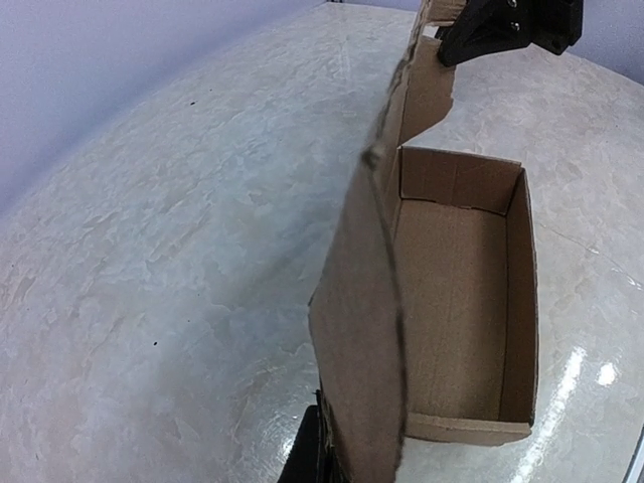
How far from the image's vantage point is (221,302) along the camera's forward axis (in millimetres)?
249

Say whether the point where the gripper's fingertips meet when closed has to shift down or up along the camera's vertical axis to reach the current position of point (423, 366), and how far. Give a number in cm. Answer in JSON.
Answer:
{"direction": "down", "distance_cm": 2.3}

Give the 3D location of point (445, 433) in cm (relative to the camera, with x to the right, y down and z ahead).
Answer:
(5.9, 9.2, 14.8)

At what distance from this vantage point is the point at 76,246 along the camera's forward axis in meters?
0.31

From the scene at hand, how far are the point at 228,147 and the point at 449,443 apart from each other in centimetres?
33.8

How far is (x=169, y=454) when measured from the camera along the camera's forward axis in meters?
0.18

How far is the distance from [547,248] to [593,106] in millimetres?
270

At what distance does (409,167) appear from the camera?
0.26m

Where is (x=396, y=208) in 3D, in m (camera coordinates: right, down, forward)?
(0.056, -0.025, 0.267)

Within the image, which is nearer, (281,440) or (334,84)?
(281,440)

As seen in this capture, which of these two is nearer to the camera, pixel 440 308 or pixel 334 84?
pixel 440 308

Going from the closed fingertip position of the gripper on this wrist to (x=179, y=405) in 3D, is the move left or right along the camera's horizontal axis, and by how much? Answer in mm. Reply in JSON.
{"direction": "left", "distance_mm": 96}

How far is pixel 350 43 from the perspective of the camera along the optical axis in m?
0.50

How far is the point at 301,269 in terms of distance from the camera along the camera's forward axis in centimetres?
25.7

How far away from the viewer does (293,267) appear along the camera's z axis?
25.9 cm

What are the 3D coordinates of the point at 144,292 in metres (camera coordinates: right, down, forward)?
(-0.146, 0.041, 0.264)

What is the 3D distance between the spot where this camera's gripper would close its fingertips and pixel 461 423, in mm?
80

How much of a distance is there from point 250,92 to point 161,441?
1.353 feet

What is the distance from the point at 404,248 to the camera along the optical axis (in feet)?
0.82

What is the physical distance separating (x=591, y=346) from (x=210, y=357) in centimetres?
25.7

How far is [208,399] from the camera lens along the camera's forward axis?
205mm

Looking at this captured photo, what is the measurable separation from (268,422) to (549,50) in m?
0.31

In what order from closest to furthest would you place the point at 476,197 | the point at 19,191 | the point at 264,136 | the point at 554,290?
1. the point at 554,290
2. the point at 476,197
3. the point at 264,136
4. the point at 19,191

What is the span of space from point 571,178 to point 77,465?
47.3 cm

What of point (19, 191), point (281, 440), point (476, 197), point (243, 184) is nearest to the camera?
point (281, 440)

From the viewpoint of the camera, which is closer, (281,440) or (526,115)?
(281,440)

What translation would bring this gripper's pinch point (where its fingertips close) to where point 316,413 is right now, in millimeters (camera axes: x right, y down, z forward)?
(-3, -6, -9)
